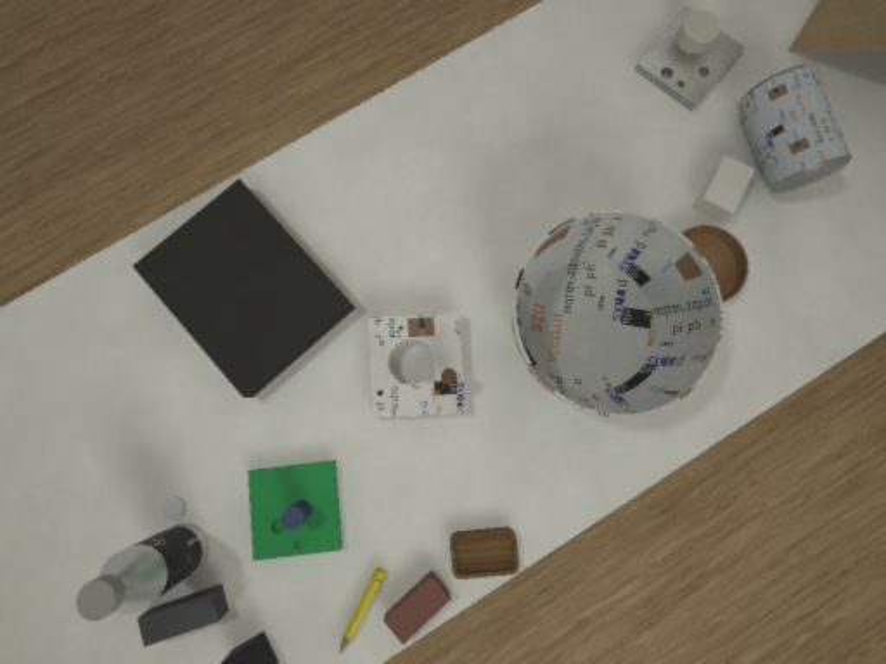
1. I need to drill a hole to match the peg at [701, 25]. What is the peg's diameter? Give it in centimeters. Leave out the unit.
4
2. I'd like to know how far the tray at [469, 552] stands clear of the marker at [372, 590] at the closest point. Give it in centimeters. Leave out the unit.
7
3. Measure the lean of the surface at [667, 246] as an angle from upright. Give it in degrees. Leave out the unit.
7
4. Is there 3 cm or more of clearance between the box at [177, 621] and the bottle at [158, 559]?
no
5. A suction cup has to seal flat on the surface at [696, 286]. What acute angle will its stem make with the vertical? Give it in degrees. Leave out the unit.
83
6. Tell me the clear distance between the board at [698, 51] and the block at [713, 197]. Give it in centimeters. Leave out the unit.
7
